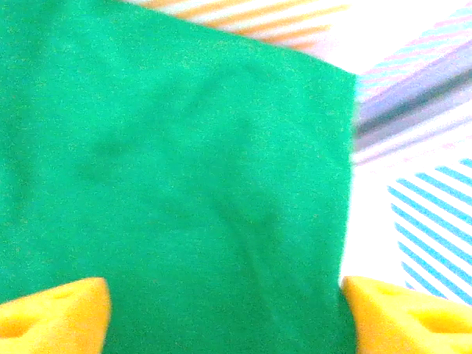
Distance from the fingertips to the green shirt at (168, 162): 4.4 cm.
